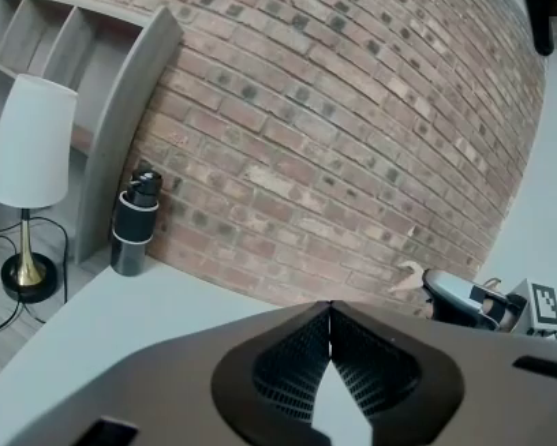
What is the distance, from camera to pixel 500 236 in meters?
0.618

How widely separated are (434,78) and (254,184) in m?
0.648

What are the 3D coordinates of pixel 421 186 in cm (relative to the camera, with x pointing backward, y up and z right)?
(-54.3, 11.3, 44.6)

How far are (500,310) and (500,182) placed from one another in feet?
2.711

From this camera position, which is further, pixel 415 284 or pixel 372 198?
pixel 372 198

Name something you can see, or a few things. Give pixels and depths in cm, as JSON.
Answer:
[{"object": "brick wall", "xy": [302, 63], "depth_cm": 43.4}]

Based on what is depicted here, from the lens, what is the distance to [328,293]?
25.61 inches

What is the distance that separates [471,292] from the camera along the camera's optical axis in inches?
6.56

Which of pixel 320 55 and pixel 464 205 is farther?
pixel 464 205

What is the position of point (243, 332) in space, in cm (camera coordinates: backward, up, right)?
(-8.2, -4.5, -1.5)

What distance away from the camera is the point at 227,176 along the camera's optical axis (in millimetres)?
525

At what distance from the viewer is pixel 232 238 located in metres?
0.577

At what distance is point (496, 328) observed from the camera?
13.9 cm

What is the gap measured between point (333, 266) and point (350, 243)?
0.090m

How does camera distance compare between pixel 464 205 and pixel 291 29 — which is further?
pixel 464 205

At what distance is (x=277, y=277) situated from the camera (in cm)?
62.0

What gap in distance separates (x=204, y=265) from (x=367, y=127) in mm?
603

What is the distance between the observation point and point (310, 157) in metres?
0.512
